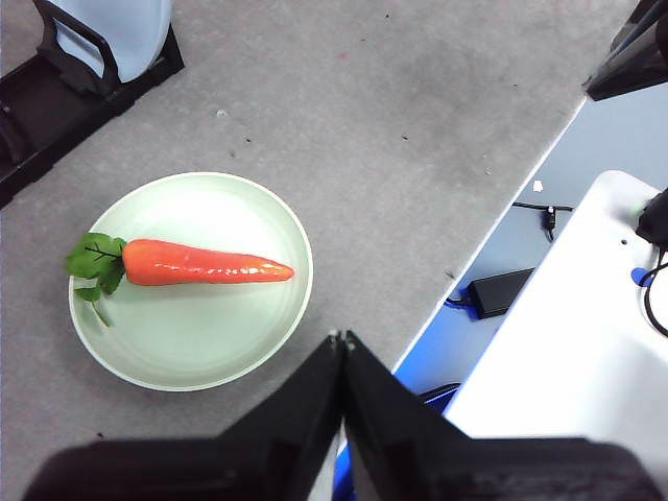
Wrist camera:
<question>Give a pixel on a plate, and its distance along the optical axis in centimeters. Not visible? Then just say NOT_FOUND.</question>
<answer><208, 333>, 40.5cm</answer>
